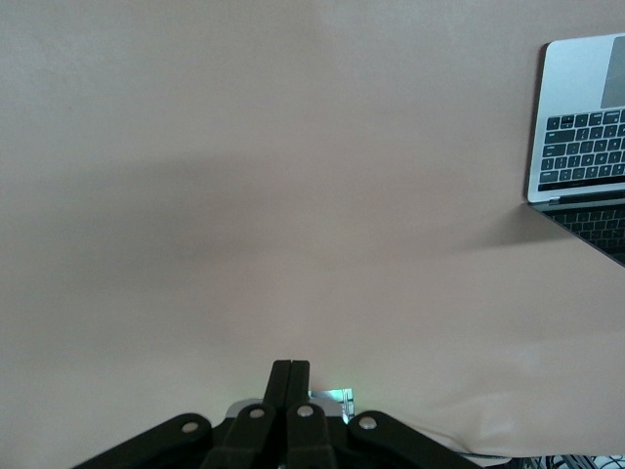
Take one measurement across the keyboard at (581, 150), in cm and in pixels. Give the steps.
Real size ≈ 10.2 cm
Opposite edges: (577, 114), (585, 184)
Apparent size = √((585 − 577)² + (184 − 114)²) = 70 px
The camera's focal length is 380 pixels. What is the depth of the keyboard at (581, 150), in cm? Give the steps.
Depth = focal length × real size ÷ apparent size = 380 × 10.2 ÷ 70 = 55.4 cm
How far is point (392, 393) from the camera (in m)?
0.691
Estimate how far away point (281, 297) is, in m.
0.600
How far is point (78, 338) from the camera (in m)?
0.618
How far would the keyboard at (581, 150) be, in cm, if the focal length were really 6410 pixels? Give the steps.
Depth = focal length × real size ÷ apparent size = 6410 × 10.2 ÷ 70 = 934.0 cm
